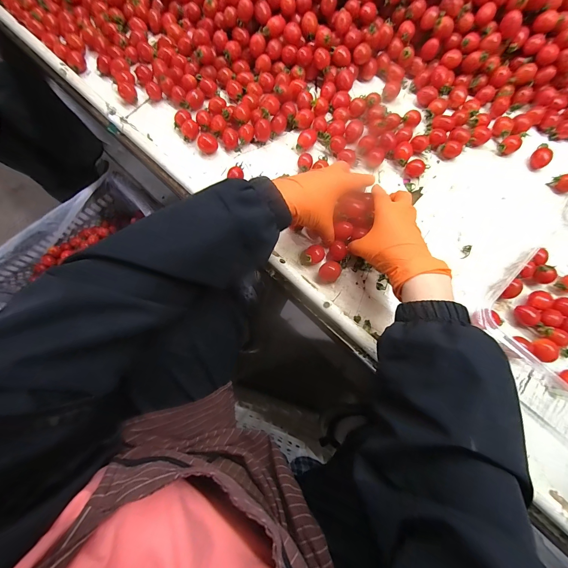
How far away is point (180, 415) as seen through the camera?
14.09 inches

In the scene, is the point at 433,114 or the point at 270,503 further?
the point at 433,114

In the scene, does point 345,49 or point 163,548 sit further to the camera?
point 345,49

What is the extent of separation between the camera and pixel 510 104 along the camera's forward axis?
43.9cm

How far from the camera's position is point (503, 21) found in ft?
1.318

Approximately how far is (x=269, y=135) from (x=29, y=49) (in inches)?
16.83

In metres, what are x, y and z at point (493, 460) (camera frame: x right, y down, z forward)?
(0.148, 0.124, 0.196)

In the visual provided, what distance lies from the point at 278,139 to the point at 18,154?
2.381 ft

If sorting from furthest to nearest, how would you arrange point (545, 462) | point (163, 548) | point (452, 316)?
point (545, 462) > point (452, 316) > point (163, 548)

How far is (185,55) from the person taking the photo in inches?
17.74

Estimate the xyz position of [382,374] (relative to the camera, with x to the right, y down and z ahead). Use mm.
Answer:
(90, 83, 255)

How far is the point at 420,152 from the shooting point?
0.423 meters

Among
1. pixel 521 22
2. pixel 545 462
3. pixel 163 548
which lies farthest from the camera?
pixel 521 22

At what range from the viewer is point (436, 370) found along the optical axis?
0.221 m

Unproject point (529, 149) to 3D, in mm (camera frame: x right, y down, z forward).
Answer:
(375, -206, 425)

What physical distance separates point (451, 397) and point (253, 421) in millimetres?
583

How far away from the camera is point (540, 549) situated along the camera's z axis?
2.064ft

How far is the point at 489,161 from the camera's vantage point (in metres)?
0.424

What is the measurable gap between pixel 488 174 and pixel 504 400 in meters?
0.352

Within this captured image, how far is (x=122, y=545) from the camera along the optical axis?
17.8cm

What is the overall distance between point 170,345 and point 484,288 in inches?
15.94

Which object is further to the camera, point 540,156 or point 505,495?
point 540,156

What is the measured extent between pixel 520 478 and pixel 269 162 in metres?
0.446
